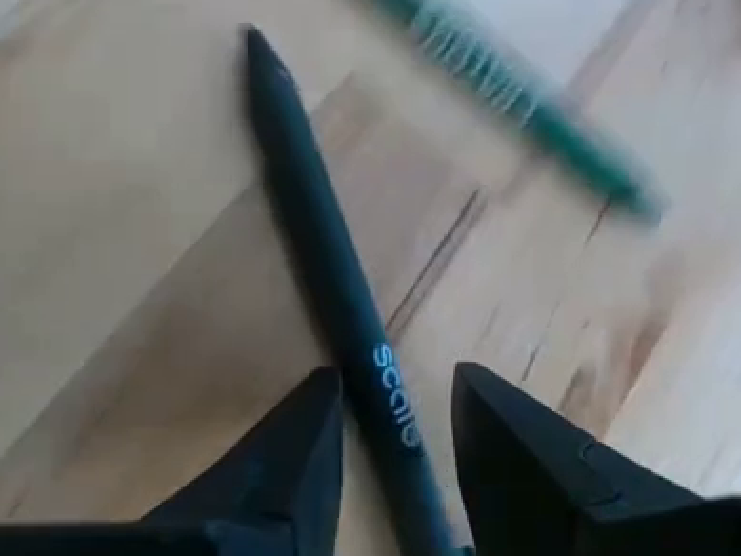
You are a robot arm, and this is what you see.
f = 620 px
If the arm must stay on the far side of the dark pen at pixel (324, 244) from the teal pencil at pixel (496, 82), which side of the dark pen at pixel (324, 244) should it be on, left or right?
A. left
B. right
A. left
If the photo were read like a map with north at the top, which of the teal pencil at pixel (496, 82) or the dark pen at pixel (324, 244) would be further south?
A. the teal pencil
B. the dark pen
B. the dark pen
